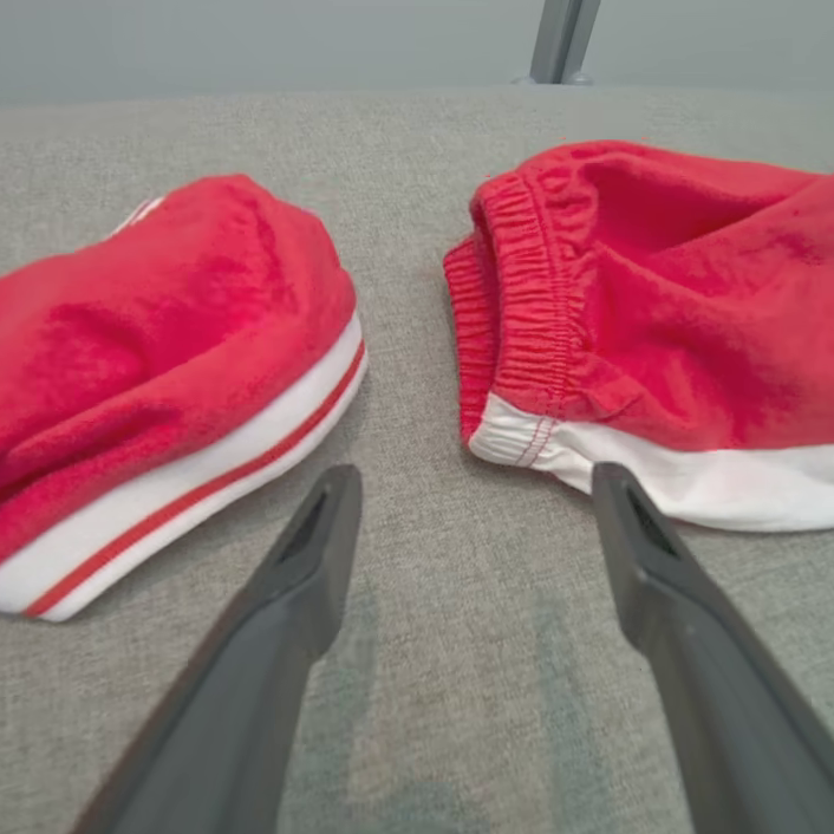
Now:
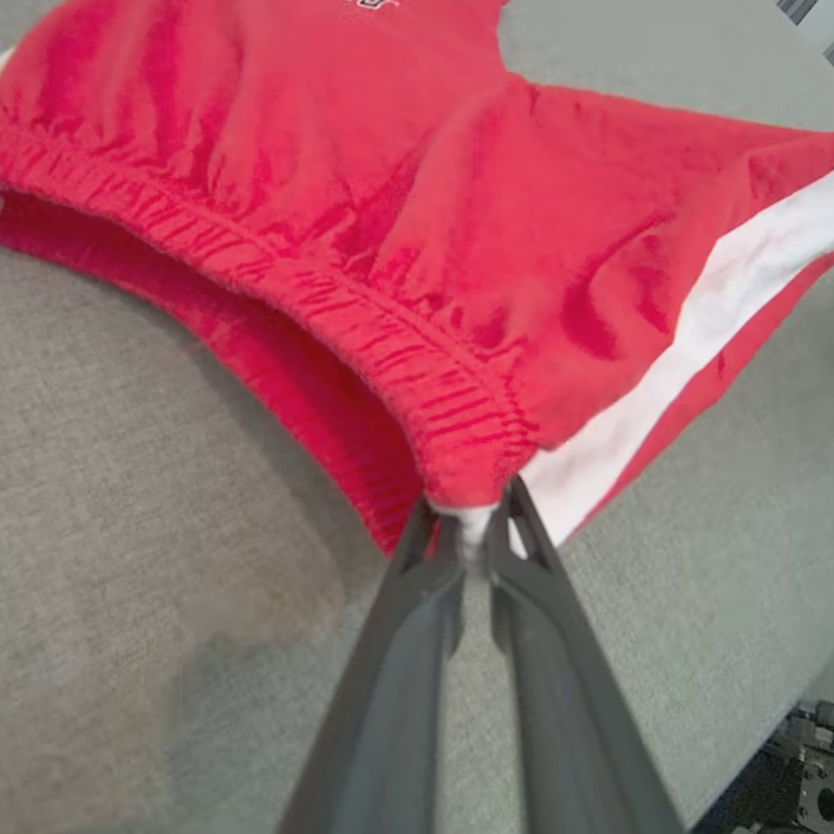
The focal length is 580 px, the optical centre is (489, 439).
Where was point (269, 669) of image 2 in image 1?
[660, 775]
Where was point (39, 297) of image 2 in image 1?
[451, 364]
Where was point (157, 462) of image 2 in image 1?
[548, 523]
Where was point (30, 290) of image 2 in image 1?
[443, 358]
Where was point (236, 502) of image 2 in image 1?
hidden
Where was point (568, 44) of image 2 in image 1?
out of view
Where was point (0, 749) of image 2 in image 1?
[394, 803]
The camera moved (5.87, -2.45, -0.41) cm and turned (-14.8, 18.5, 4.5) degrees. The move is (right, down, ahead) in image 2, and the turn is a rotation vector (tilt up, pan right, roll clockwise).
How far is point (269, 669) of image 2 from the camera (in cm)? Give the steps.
Same point in image 1: (660, 775)
Lens distortion: small
Without the rotation = (660, 775) rotated by (14.8, -18.5, -4.5) degrees = (477, 582)
Parallax in x = 477 − 269 = 208 px
Pixels from centre = 477 − 489 = -12 px
Depth = (focal length × move right − pixels from centre × move ahead) / parallax = (580 × 5.87 − (-12) × (-0.41)) / 208 = (3404.6 − 4.92) / 208 = 3399.68 / 208 = 16.3 cm
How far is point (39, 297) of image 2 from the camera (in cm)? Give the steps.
Same point in image 1: (451, 364)
Lens distortion: too large to triangulate
Depth ≈ 16.5 cm
